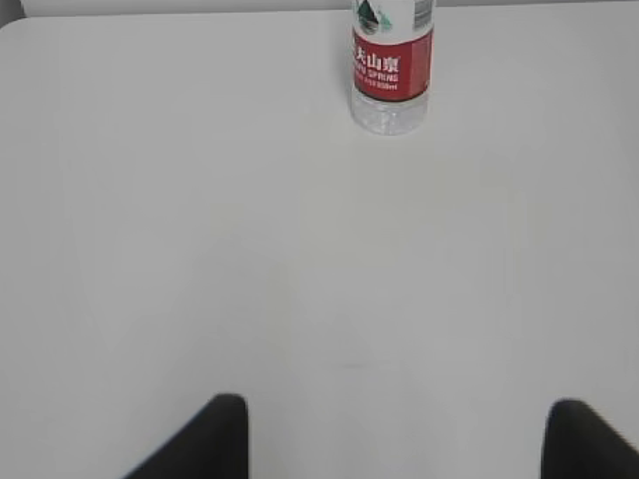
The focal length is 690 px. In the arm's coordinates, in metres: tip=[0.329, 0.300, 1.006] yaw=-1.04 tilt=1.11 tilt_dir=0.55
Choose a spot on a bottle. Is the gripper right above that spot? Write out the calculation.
Bottle: at (394, 58)
Going straight down, the gripper lands: below the image
Offset right in the image ≈ -0.007 m
Offset up in the image ≈ 0.382 m
Image right, in the arm's axes = (cos(yaw), sin(yaw)) = (cos(-1.04), sin(-1.04)) = (0.506, -0.862)
Image up, in the arm's axes = (-sin(yaw), cos(yaw)) = (0.862, 0.506)
Move = offset right · image right + offset up · image up = -0.007 · (0.506, -0.862) + 0.382 · (0.862, 0.506) = (0.326, 0.199) m
Goal = tip + move = (0.329, 0.300) + (0.326, 0.199) = (0.655, 0.499) m
Length of the move = √(0.326² + 0.199²) = 0.382 m
Lined up (within 0.02 m)? 0.382 ≥ 0.02, so no
